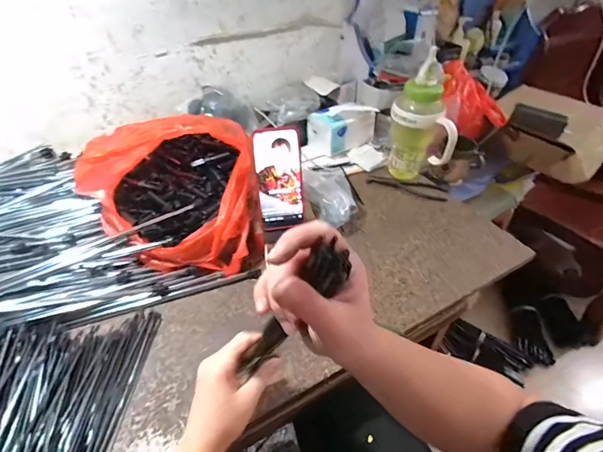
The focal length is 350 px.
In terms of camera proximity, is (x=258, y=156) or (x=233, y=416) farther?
(x=258, y=156)

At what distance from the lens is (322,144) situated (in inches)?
33.32

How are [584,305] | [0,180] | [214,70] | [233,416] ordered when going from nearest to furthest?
[233,416] → [0,180] → [214,70] → [584,305]

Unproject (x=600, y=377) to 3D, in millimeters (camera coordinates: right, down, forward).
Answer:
(1838, 935, 2163)

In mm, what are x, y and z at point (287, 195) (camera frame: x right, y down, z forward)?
(-24, -52, 589)

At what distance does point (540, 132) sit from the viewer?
0.906 metres

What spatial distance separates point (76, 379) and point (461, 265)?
610mm

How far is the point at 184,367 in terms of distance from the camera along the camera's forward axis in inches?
18.83

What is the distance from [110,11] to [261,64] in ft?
1.107

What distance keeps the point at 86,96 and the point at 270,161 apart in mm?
436

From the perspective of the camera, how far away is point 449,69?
0.964 meters

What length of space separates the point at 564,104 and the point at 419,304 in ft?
3.344

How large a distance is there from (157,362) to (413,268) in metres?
0.435

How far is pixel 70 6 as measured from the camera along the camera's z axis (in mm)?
625

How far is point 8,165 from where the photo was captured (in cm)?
71.6

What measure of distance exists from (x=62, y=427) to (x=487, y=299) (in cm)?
131.9

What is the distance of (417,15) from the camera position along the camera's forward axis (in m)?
0.911

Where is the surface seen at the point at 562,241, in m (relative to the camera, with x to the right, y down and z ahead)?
(1.007, 0.061, 1.360)

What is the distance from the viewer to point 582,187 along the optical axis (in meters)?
1.101

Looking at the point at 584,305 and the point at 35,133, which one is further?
the point at 584,305

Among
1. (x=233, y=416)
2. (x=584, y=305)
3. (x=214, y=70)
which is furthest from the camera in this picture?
(x=584, y=305)

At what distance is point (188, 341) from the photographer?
504 millimetres

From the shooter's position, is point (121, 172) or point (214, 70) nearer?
point (121, 172)
